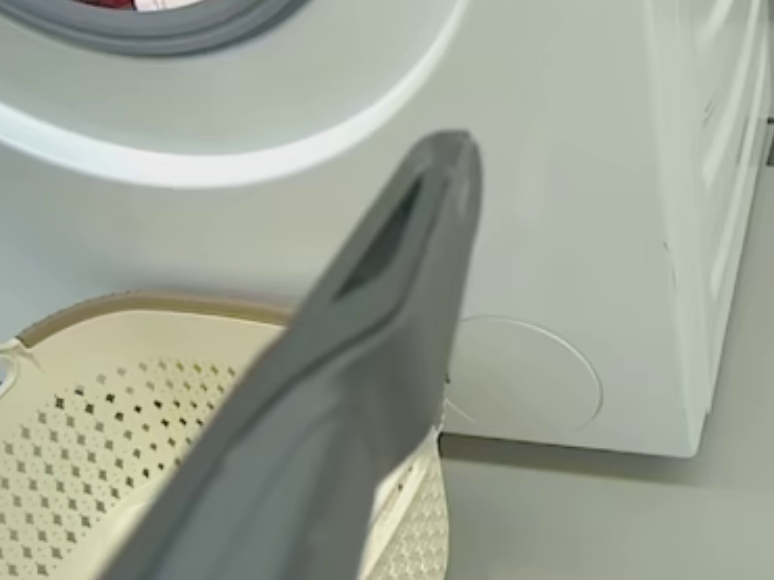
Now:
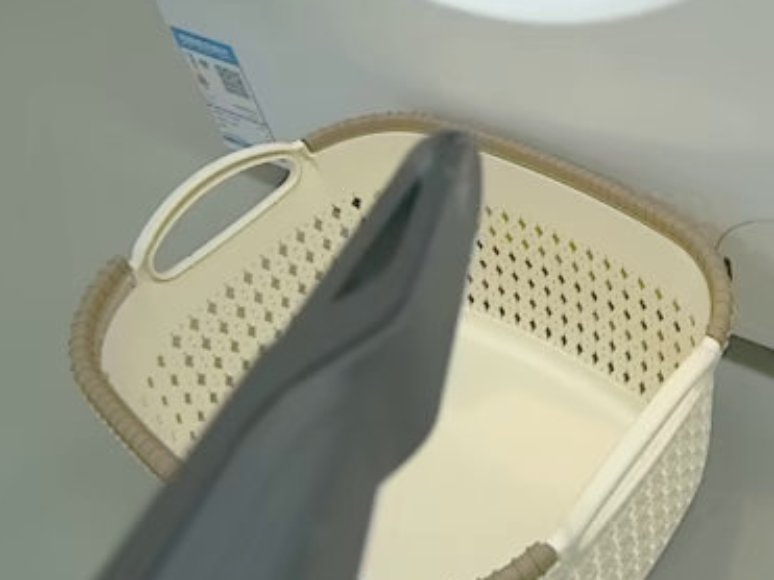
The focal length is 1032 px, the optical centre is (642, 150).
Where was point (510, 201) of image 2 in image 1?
[236, 353]
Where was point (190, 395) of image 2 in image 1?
out of view
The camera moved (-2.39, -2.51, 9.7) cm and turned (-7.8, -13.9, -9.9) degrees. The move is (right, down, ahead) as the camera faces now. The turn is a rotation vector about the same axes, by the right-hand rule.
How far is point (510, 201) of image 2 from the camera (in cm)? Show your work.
In image 1: (236, 353)
Lens distortion: small
Without the rotation = (236, 353) rotated by (7.8, 13.9, 9.9) degrees = (493, 156)
Shift in y = 156 - 201 = -45 px
Pixels from centre = 156 - 150 = 6 px
Depth = (focal length * move down - pixels from centre * move ahead) / shift = (1032 * (-2.51) - 6 * 9.7) / (-45) = (-2590.32 - 58.2) / (-45) = -2648.52 / (-45) = 58.9 cm
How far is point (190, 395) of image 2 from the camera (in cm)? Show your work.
In image 1: out of view, so can't triangulate
Depth by eye ≈ 53.5 cm
